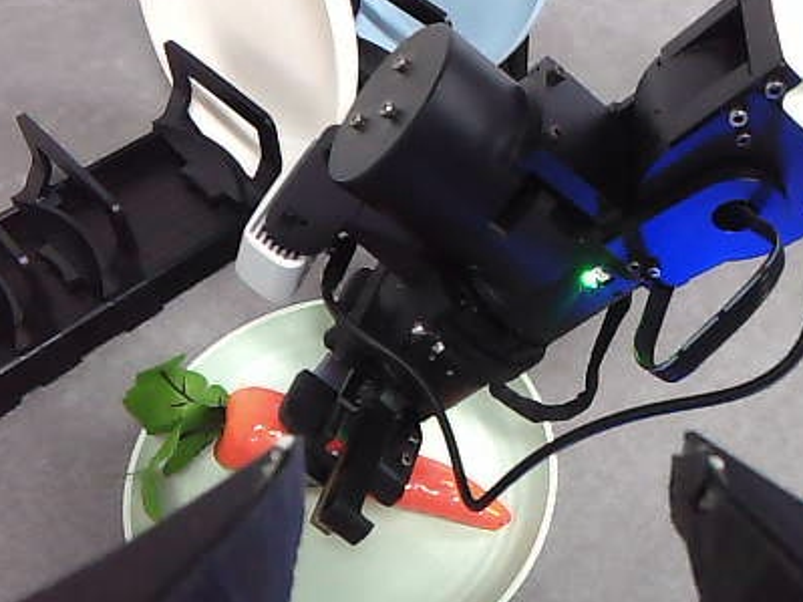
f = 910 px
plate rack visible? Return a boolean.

True

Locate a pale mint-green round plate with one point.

column 415, row 600

